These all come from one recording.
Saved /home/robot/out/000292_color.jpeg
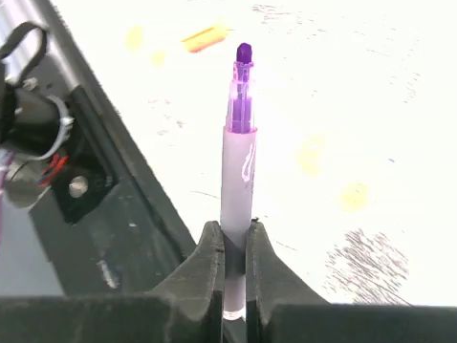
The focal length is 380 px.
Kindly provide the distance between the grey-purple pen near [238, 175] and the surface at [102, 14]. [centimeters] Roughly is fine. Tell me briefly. The distance is about 35 cm.
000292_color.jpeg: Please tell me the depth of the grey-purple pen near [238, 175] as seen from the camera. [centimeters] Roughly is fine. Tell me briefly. It's roughly 12 cm from the lens.
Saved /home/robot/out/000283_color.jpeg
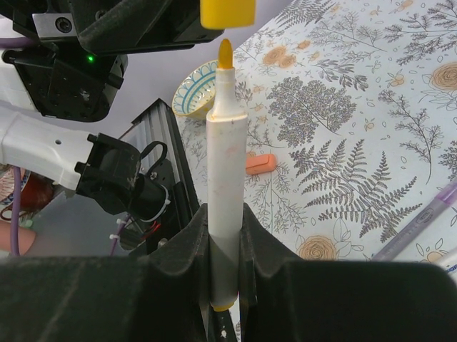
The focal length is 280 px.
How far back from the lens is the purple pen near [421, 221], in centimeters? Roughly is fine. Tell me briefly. Looks like 23 cm.
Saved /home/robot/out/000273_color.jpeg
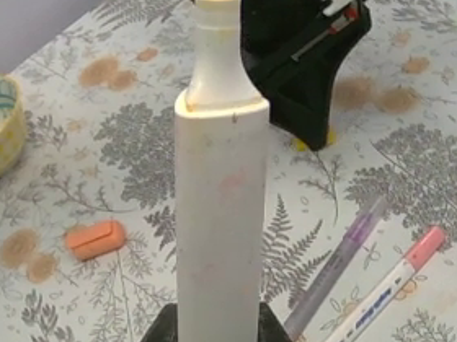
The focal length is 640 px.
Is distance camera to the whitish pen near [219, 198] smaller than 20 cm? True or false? true
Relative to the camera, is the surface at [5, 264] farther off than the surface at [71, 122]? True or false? false
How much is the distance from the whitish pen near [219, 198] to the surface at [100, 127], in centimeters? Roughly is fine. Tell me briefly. They're about 53 cm apart.
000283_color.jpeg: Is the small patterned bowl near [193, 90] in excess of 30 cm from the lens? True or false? true
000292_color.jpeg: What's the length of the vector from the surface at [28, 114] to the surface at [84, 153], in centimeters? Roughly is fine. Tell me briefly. Approximately 6 cm.
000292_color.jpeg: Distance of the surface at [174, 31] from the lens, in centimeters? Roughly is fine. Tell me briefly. Around 34 cm.
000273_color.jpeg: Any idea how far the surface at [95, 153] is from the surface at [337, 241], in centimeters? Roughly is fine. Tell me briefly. It's about 26 cm.
